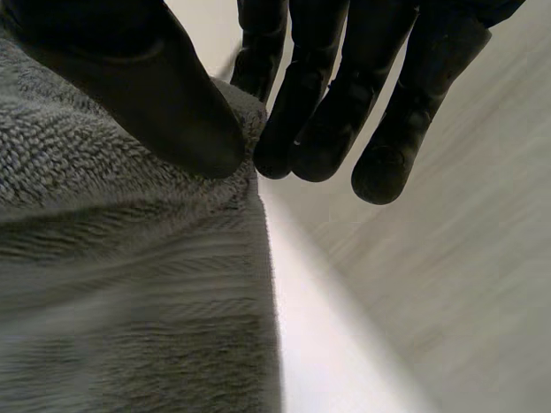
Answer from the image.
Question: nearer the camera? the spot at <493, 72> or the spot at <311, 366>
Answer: the spot at <311, 366>

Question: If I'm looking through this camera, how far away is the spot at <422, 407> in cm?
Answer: 50.8 cm

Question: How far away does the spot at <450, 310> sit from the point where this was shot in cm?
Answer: 50.7 cm

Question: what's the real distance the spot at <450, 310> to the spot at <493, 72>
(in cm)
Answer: 36.0 cm

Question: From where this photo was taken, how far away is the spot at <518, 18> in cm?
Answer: 51.4 cm

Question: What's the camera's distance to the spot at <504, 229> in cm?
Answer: 48.3 cm

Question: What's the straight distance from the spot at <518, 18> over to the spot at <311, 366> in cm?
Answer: 57.9 cm

